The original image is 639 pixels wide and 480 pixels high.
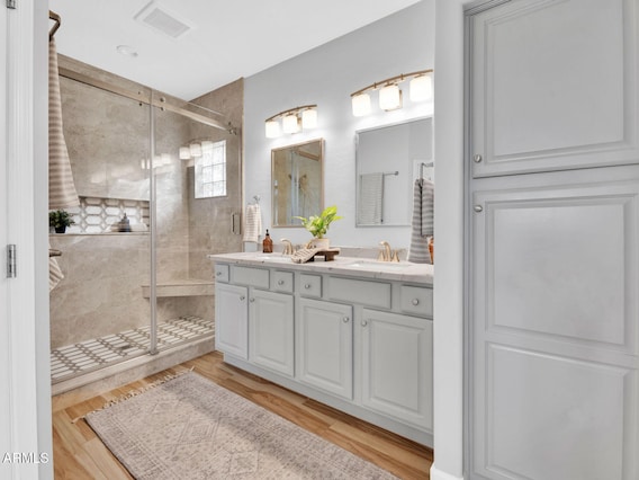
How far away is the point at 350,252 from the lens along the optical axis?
8.49 feet

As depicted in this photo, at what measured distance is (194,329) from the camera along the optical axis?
337 cm

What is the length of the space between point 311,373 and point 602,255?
65.0 inches

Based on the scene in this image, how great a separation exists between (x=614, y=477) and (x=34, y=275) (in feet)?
6.42

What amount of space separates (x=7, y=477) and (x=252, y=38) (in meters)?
2.92

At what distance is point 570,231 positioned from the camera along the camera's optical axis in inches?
45.4

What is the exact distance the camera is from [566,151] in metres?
1.15

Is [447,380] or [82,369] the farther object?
[82,369]

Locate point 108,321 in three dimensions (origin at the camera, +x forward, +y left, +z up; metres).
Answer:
(3.32, 2.09, -0.81)

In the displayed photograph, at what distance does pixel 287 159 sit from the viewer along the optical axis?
9.91 feet

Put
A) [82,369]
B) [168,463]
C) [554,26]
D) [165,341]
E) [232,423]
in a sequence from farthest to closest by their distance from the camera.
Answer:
[165,341] > [82,369] > [232,423] > [168,463] > [554,26]

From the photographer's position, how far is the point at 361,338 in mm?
1879

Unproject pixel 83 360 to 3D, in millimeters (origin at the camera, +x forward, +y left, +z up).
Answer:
(2746, 1933, -985)

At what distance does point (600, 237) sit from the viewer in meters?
1.11

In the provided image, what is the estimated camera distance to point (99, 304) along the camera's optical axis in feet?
10.8

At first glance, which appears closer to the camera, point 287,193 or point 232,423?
point 232,423

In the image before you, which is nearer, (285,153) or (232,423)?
(232,423)

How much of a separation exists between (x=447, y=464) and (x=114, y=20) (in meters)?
3.47

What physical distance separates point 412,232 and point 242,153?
2155mm

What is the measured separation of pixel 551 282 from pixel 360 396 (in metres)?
1.20

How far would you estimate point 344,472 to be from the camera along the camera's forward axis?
5.08 ft

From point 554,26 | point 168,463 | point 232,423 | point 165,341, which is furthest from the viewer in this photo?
point 165,341

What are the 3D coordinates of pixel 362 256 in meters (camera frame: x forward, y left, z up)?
(2.52, -0.34, -0.13)
